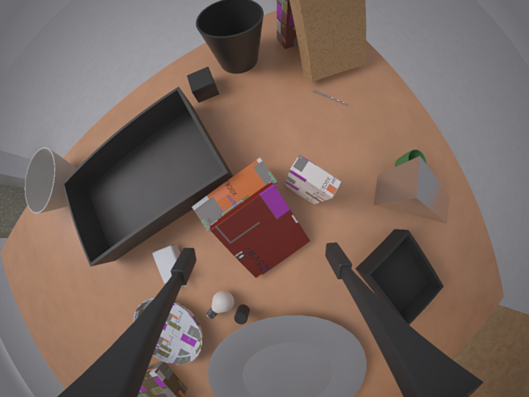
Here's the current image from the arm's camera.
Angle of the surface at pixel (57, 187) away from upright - 10 deg
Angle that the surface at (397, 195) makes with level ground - 90 deg
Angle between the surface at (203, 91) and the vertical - 1 deg
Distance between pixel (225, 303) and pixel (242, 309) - 24 millimeters
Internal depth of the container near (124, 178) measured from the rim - 59 millimeters
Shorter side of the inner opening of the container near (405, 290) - 74 millimeters
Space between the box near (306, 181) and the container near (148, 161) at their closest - 65 millimeters
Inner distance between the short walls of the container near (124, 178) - 232 millimeters
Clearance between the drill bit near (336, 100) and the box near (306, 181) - 136 millimeters
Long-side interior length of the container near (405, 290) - 108 millimeters
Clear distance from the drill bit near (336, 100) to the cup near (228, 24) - 102 millimeters
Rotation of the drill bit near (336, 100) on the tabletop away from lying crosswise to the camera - 23 deg
